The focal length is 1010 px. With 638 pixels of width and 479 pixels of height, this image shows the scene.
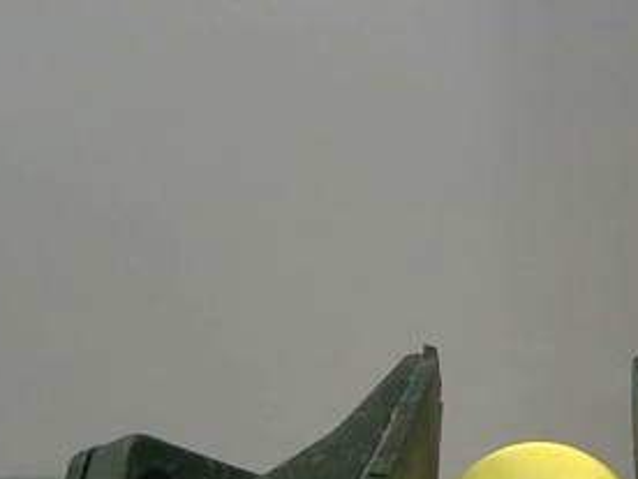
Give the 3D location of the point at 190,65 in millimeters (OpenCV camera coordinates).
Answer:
(-69, -98, 586)

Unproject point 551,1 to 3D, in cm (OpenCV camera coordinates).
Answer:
(15.7, -16.2, 66.4)

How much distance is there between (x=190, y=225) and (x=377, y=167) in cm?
11.9

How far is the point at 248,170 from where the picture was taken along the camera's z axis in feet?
2.004

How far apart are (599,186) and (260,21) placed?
27.6 cm

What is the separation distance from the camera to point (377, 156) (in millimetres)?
639

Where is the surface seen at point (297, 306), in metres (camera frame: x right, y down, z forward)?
(-0.010, 0.040, 0.640)

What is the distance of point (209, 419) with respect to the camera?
0.633 metres

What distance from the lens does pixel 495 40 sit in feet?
2.141

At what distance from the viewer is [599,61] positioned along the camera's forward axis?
687 millimetres

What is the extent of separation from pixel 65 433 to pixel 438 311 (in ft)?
0.761

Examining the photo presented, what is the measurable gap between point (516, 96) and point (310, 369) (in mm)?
222

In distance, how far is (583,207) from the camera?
0.708 metres

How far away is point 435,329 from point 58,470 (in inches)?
9.30

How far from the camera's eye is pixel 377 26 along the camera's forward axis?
621 mm

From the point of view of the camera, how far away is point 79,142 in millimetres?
573

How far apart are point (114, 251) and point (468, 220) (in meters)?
0.224

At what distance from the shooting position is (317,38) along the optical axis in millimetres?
609
